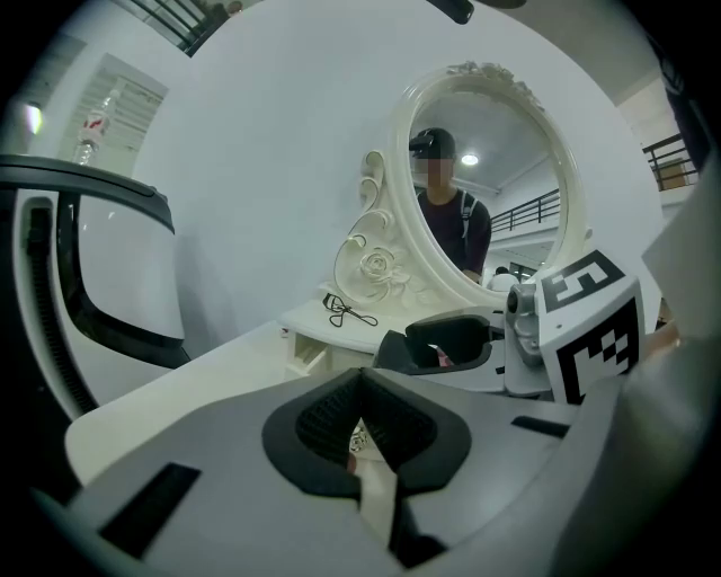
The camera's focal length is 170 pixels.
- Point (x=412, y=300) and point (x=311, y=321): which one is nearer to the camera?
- point (x=311, y=321)
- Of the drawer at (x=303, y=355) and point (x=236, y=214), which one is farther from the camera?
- point (x=236, y=214)
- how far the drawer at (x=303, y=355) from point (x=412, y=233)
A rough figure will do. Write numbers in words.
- eleven inches
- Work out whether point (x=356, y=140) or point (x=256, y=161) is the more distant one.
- point (x=256, y=161)
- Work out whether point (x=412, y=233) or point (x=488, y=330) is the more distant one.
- point (x=412, y=233)
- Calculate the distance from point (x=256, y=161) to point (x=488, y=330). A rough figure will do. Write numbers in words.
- twenty-four inches
